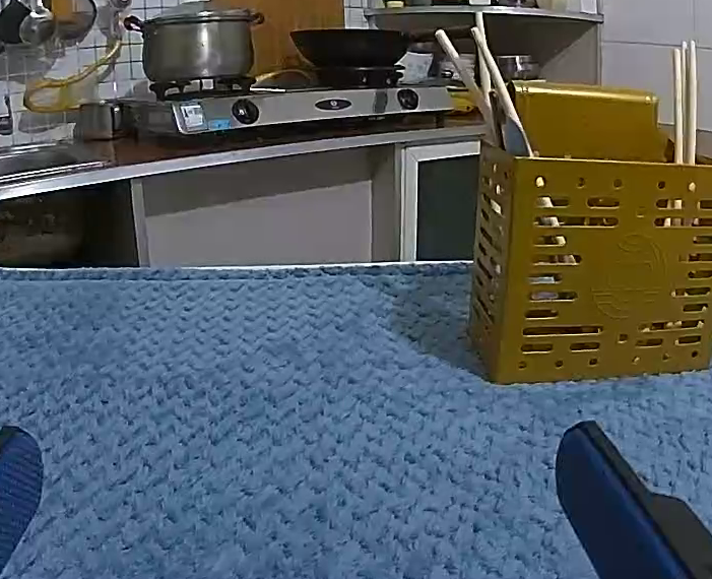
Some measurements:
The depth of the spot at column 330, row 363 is 15 inches.
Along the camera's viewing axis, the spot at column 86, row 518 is 9 inches out.
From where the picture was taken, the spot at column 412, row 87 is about 56 inches away.
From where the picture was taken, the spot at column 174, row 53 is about 47 inches away.
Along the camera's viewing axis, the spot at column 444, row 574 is 9 inches out.
